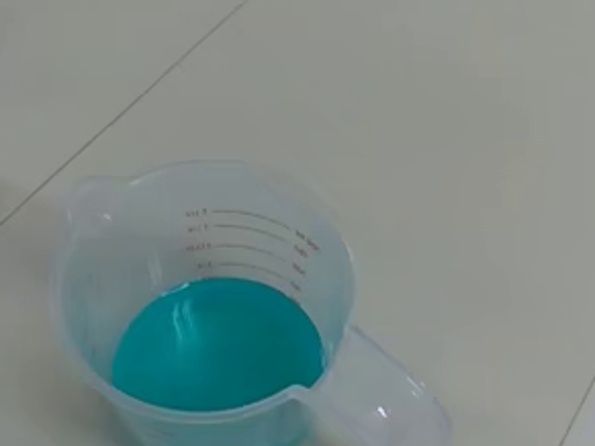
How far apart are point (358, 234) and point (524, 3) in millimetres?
194

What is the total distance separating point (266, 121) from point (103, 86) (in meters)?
0.083

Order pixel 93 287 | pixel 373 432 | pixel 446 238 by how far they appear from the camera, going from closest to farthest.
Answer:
pixel 373 432 → pixel 93 287 → pixel 446 238

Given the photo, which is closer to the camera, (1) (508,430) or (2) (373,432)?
(2) (373,432)

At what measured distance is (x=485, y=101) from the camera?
16.61 inches

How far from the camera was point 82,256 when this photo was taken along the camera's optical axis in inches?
11.00

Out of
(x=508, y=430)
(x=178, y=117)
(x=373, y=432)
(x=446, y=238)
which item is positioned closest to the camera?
(x=373, y=432)

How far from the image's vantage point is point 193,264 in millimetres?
311

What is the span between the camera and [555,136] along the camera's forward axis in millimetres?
410

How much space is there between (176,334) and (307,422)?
0.204ft

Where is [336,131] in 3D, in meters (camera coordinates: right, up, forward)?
(0.020, 0.045, 0.406)

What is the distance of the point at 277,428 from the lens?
270 mm

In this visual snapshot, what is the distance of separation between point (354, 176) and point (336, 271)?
0.118 meters

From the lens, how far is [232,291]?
0.316m

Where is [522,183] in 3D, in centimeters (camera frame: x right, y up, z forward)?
(11.1, 2.0, 39.2)

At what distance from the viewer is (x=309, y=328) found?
1.016ft

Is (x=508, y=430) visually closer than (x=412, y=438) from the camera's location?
No

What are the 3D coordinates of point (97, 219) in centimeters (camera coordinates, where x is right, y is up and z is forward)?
(-6.6, 0.0, 27.8)

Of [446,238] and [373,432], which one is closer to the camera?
[373,432]

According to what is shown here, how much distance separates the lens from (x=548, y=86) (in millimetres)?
430

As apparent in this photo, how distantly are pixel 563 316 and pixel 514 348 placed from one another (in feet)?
0.099

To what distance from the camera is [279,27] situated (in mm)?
446

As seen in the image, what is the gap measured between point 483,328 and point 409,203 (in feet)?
0.237
